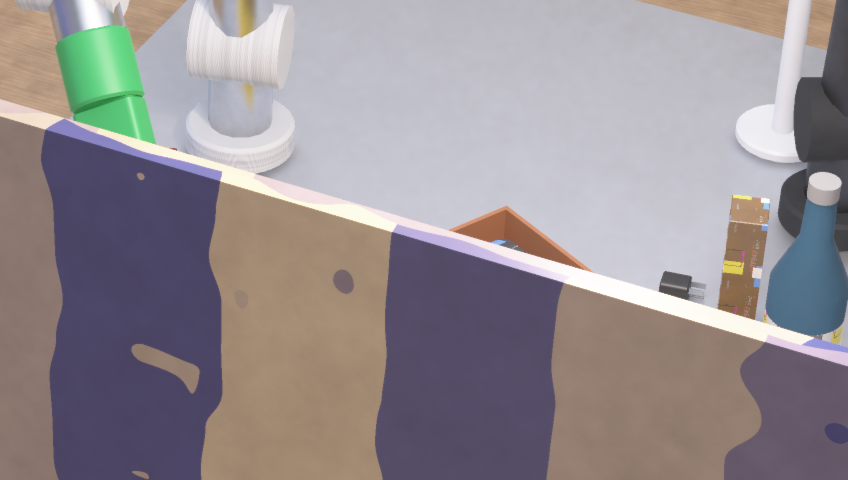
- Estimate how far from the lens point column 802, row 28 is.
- about 317 centimetres
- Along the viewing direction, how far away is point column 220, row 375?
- about 223 centimetres
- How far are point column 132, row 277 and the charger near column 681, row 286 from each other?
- about 92 centimetres
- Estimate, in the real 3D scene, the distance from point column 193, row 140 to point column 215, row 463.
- about 93 centimetres
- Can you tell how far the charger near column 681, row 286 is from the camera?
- about 299 centimetres
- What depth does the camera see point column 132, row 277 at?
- about 221 centimetres
